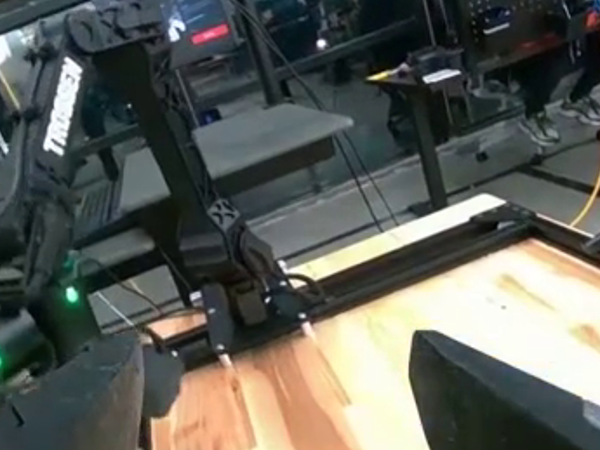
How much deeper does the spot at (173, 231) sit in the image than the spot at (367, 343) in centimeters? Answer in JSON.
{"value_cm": 38.3}

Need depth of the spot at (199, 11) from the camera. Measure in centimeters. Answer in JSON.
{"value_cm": 105.1}

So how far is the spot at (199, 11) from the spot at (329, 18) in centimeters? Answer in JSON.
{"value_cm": 271.2}

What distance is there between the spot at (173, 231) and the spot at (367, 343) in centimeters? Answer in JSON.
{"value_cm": 50.7}

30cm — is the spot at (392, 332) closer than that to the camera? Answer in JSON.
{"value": false}

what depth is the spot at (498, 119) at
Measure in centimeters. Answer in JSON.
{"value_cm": 374.4}

